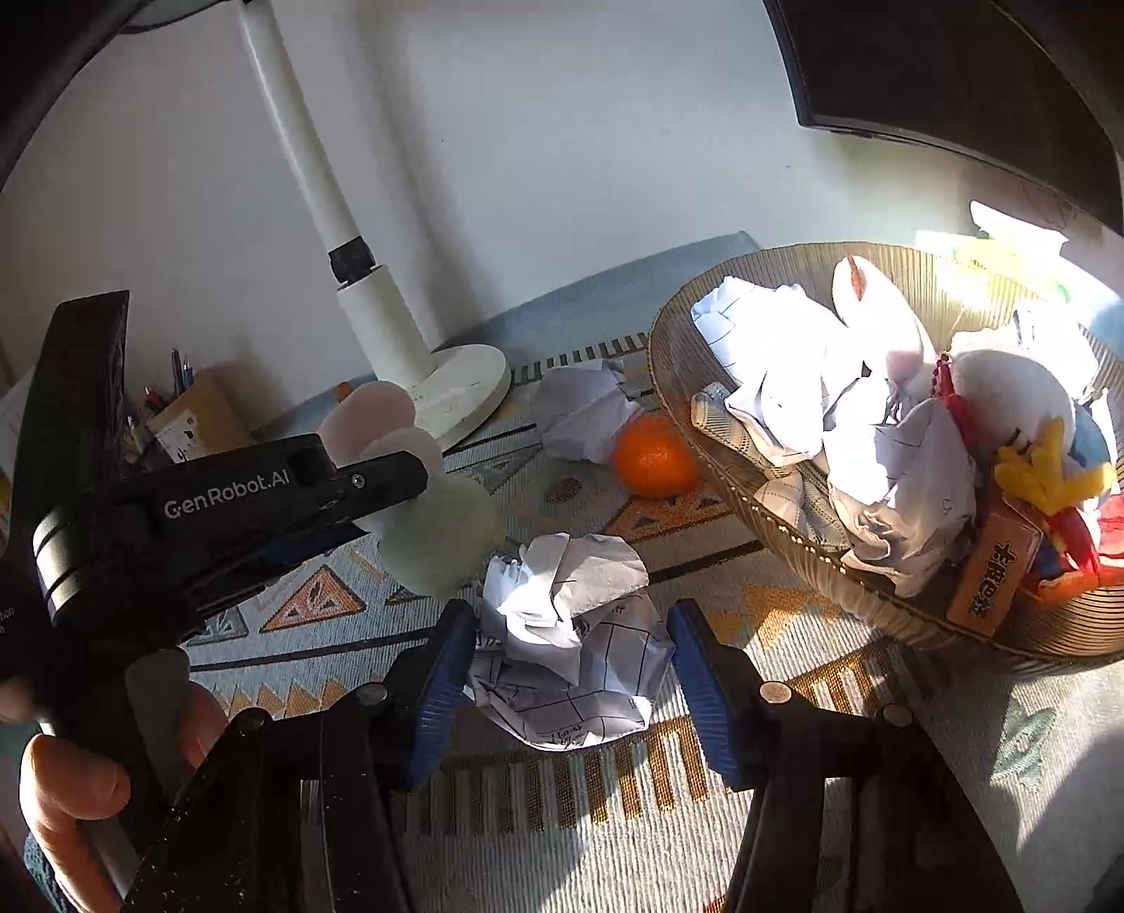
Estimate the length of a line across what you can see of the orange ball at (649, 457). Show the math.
Actual span ≈ 3.8 cm
Edge pixels: (629, 423), (673, 496)
Span in pixels = sqrt((673 - 629)^2 + (496 - 423)^2) = 85 px
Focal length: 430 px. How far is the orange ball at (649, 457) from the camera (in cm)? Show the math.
Depth = focal length * actual span / span in pixels = 430 * 3.8 / 85 = 19.2 cm
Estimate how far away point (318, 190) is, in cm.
21.6
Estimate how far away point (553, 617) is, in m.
0.098
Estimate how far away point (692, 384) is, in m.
0.167
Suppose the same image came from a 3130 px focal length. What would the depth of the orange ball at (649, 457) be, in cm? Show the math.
Depth = focal length * actual span / span in pixels = 3130 * 3.8 / 85 = 139.9 cm
